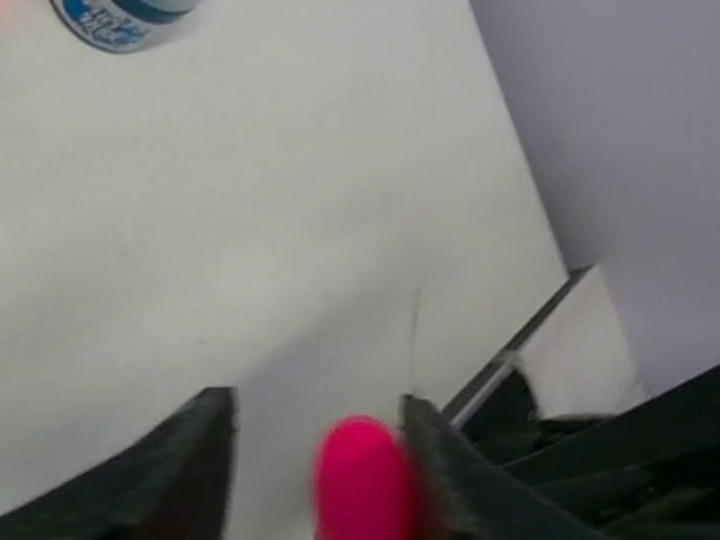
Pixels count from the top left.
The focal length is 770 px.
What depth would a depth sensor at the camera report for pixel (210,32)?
457 mm
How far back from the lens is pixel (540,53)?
709 mm
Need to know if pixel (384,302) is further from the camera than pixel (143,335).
Yep
